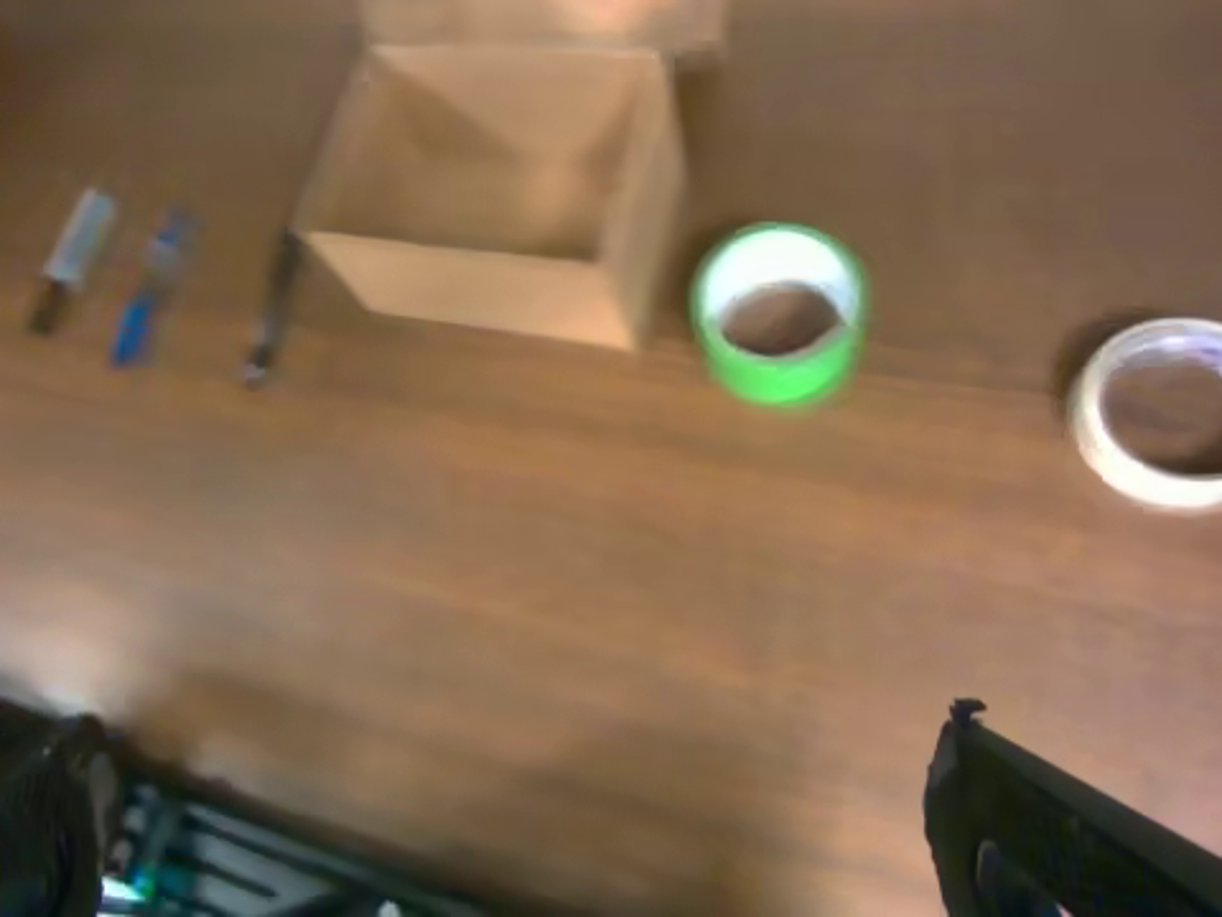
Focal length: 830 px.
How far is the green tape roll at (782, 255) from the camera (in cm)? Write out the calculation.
True span ~ 10.0 cm
Edges: (780, 225), (780, 403)
Span in the image = 403 - 225 = 178 px
Depth = focal length * true span / span in the image = 830 * 10.0 / 178 = 46.6 cm
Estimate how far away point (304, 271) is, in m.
0.623
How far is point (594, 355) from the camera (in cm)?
53.1
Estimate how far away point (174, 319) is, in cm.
64.4
